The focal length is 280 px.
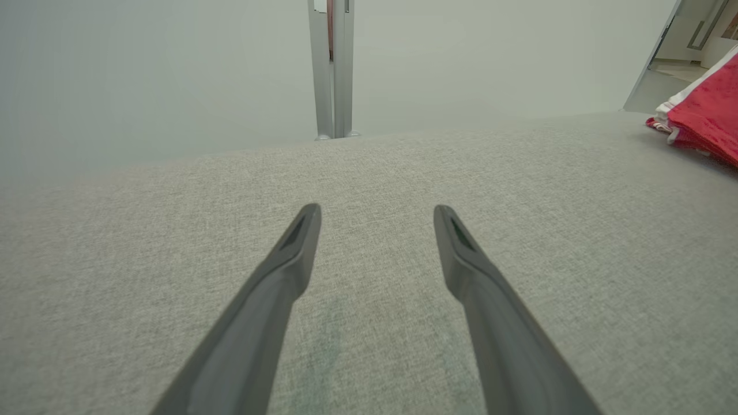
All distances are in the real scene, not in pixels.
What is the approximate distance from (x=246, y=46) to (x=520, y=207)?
495 millimetres

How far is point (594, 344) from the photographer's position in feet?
0.40

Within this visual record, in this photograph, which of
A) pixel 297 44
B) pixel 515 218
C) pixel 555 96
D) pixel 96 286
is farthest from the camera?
pixel 555 96

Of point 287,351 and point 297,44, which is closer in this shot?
point 287,351

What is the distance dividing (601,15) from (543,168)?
0.75 metres

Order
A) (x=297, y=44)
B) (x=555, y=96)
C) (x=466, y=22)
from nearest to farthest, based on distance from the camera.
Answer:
(x=297, y=44)
(x=466, y=22)
(x=555, y=96)

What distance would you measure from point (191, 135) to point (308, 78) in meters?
0.24

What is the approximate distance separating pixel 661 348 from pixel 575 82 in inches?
35.04

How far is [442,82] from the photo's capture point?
640mm

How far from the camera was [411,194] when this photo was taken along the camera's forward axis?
0.21 meters

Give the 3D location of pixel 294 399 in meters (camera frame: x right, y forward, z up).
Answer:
(-0.028, 0.102, -0.075)

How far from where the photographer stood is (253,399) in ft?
0.18

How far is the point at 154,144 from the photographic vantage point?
0.51m

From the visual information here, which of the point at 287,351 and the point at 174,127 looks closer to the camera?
the point at 287,351

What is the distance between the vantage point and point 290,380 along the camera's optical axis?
107 millimetres

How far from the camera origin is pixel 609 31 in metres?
0.72

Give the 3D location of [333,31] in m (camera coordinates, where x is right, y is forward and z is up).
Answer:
(-0.065, 0.507, 0.303)

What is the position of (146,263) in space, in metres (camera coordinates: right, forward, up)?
(-0.121, 0.148, -0.036)

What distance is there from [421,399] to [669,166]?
0.35 metres

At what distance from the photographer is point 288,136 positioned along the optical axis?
0.59 meters

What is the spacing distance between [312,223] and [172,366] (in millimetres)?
86

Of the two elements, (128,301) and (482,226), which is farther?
(482,226)

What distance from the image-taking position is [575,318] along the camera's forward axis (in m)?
0.13
